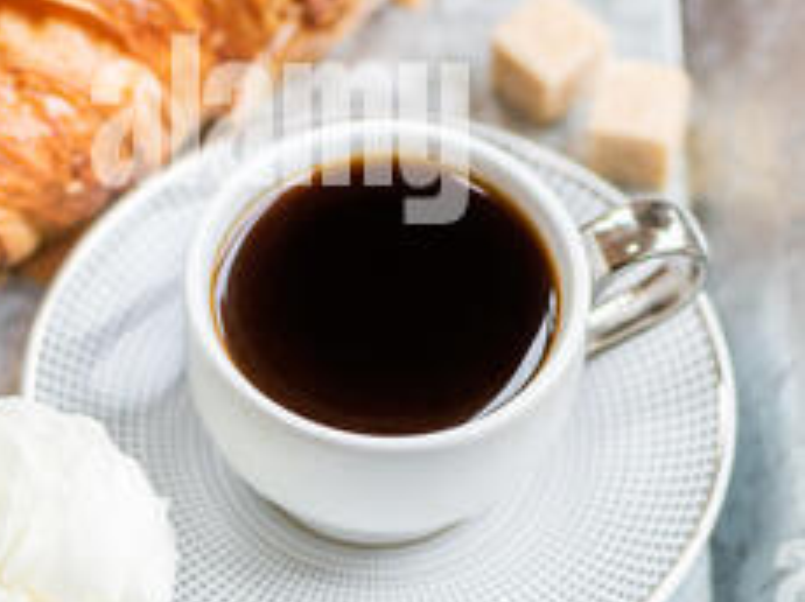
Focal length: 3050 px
Behind the white coffee cup at (456, 456), at a greater camera distance, sits the brown sugar cube at (547, 54), by 0.10m.
The point at (334, 600) sits 0.50m from the camera.
The straight-line distance between the brown sugar cube at (547, 54) and the white coffee cup at (456, 456) is 0.12m.
The z-distance from the camera to the white saucer at (404, 593) is 0.50m.
distance from the point at (701, 341) to the white saucer at (404, 593) is roughly 0.07m
The camera sees the point at (701, 138) at a depth of 0.58m.
In this image, the depth of the point at (243, 57) is roughly 0.57m.
